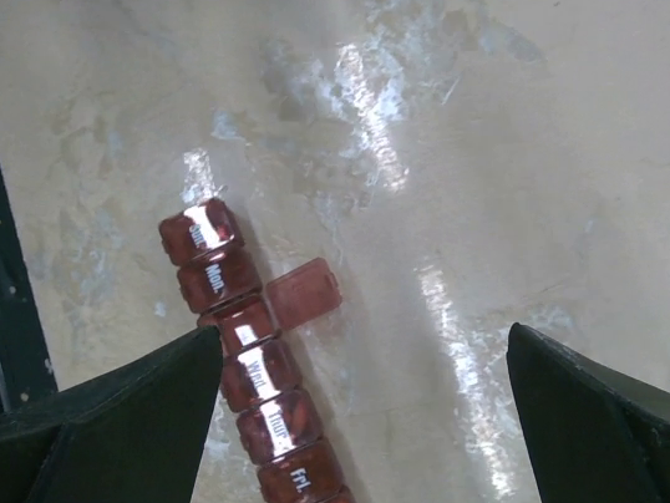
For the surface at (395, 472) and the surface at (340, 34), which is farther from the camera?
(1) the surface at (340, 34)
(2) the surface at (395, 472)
1
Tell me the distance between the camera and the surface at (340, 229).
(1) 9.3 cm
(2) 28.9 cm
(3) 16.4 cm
2
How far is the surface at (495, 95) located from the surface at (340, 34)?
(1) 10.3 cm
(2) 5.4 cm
1
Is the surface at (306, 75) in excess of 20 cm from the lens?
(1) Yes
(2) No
1
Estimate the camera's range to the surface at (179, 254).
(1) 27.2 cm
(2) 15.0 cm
1
